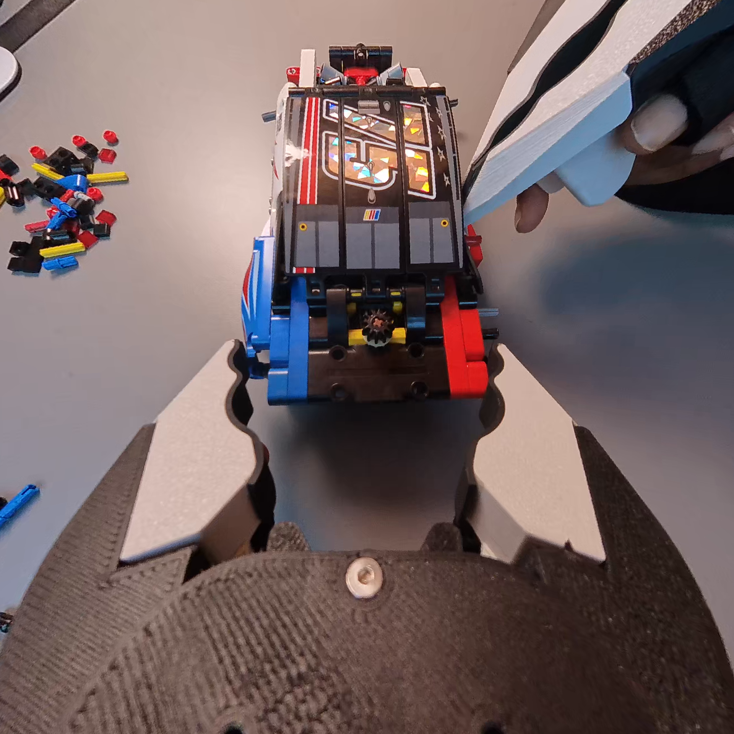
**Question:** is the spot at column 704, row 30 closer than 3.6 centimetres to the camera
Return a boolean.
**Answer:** false

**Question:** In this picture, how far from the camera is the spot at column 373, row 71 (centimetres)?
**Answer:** Close to 20.0 centimetres.

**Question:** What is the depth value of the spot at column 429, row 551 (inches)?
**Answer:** The camera is 2.3 inches from the spot at column 429, row 551.

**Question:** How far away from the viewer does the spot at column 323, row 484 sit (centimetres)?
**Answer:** That's 15.6 centimetres.

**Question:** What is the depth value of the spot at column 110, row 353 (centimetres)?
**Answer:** 17.1 centimetres, roughly.

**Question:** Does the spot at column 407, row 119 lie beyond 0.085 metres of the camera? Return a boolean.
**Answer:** true

